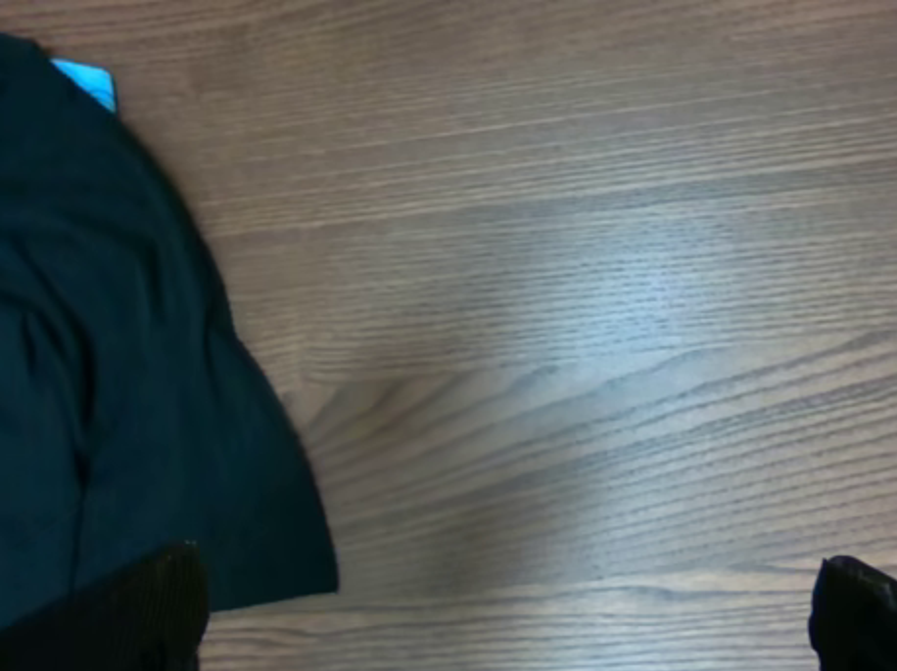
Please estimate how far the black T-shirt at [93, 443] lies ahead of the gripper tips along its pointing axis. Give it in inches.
8.2 inches
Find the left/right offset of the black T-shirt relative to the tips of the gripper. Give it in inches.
8.8 inches left
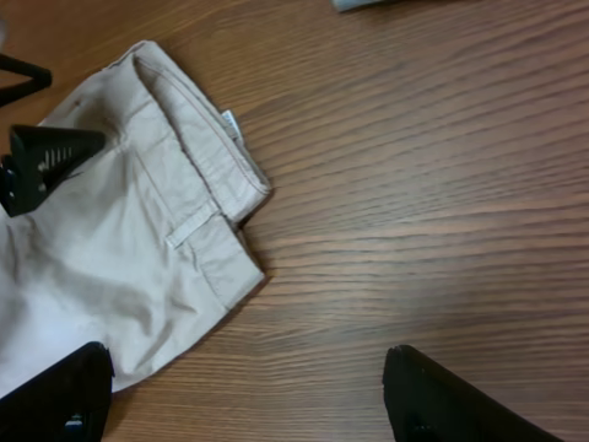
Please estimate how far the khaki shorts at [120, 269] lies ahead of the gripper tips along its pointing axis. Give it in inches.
9.3 inches
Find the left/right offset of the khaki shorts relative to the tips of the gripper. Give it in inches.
4.6 inches left
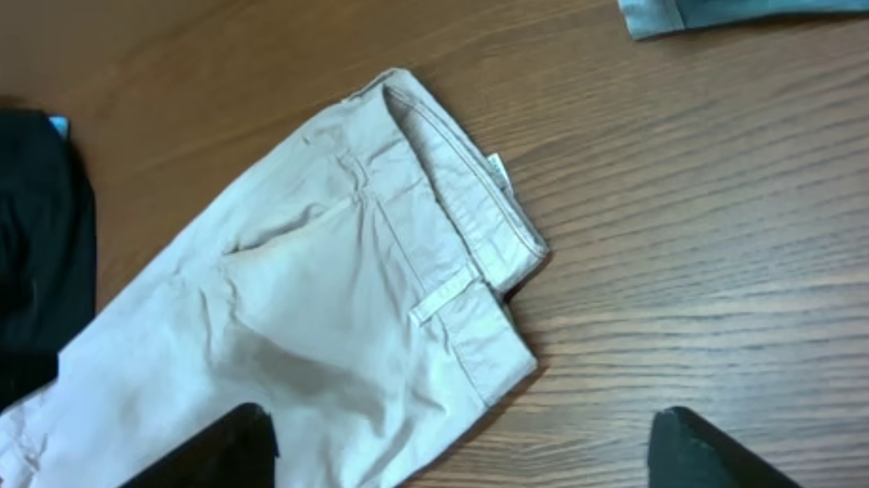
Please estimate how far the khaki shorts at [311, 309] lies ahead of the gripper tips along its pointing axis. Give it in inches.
11.7 inches
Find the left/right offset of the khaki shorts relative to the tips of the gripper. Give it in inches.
4.2 inches left
